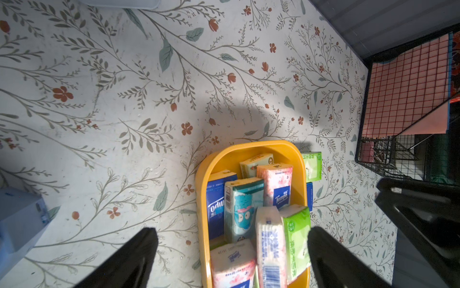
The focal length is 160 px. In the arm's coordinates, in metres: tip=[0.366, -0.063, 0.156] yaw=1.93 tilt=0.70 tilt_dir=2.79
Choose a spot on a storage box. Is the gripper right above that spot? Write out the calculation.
Storage box: at (201, 189)
Going straight down, the gripper lands at: (180, 188)
Error right in the image ≈ 0.007 m
Error up in the image ≈ 0.011 m
Image right, in the arm's axes = (cos(yaw), sin(yaw)) = (cos(1.93), sin(1.93)) = (-0.352, 0.936)
Image up, in the arm's axes = (-sin(yaw), cos(yaw)) = (-0.936, -0.352)
Move = error right × image right + error up × image up = 0.007 × (-0.352, 0.936) + 0.011 × (-0.936, -0.352) = (-0.013, 0.003) m
Target = tip + move = (0.366, -0.063) + (-0.013, 0.003) = (0.353, -0.060) m
Distance to move = √((-0.013)² + 0.003²) = 0.013 m
Lined up (within 0.02 m)? 0.013 < 0.02, so yes
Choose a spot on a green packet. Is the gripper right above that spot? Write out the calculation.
Green packet: at (312, 166)
Going straight down, the gripper lands at: (180, 188)
Error right in the image ≈ 0.234 m
Error up in the image ≈ 0.019 m
Image right, in the arm's axes = (cos(yaw), sin(yaw)) = (cos(1.93), sin(1.93)) = (-0.352, 0.936)
Image up, in the arm's axes = (-sin(yaw), cos(yaw)) = (-0.936, -0.352)
Move = error right × image right + error up × image up = 0.234 × (-0.352, 0.936) + 0.019 × (-0.936, -0.352) = (-0.100, 0.212) m
Target = tip + move = (0.366, -0.063) + (-0.100, 0.212) = (0.266, 0.149) m
Distance to move = √((-0.100)² + 0.212²) = 0.234 m
Lined up (within 0.02 m)? 0.234 ≥ 0.02, so no
